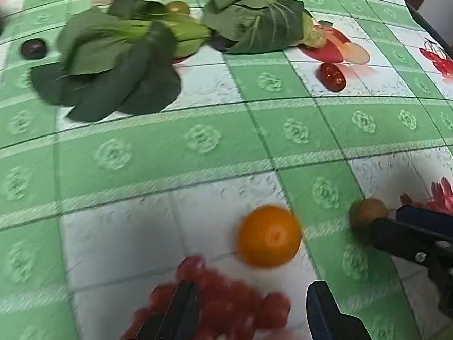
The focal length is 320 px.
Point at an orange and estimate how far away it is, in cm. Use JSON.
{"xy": [269, 236], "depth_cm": 15.4}
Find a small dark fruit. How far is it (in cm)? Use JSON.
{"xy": [33, 48], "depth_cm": 19.1}
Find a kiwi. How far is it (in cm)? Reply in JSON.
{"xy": [366, 211], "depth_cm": 18.8}
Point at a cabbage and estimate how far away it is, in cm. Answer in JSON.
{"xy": [256, 15], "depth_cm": 22.9}
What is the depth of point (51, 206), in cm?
16.1
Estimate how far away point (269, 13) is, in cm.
22.5
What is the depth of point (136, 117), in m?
0.198
